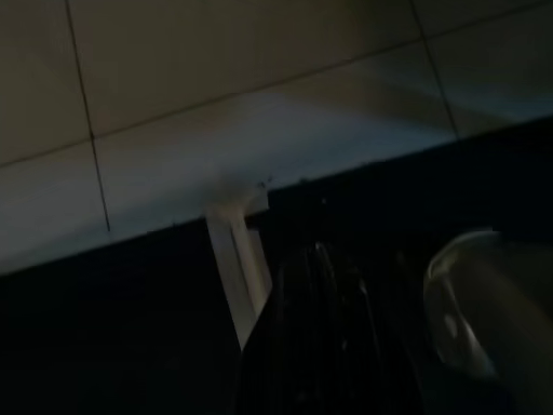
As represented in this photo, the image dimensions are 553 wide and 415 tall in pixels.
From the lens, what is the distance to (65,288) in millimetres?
659

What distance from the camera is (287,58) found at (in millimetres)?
699

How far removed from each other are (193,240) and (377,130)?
1.042 feet

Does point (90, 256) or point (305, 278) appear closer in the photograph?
point (305, 278)

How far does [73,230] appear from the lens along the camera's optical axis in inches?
26.75

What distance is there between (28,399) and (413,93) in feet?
2.37

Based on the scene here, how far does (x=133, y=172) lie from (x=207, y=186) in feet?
0.41

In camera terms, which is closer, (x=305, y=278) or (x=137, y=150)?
(x=305, y=278)

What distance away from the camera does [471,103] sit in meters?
0.65

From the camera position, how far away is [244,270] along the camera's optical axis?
24.63 inches

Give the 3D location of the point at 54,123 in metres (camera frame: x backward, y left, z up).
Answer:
(-0.732, 0.367, 0.138)

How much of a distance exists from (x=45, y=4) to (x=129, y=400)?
68.7cm

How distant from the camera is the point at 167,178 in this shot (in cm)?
67.6

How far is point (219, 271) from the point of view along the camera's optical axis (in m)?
0.63

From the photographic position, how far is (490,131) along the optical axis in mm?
636

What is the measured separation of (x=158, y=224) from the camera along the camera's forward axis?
2.167 feet

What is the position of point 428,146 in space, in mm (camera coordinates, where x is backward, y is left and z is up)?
(-640, -223, 89)

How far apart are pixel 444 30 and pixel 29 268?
2.428ft

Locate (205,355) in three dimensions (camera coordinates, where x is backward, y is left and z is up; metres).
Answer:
(-0.607, 0.099, -0.206)

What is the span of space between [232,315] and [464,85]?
0.48 m
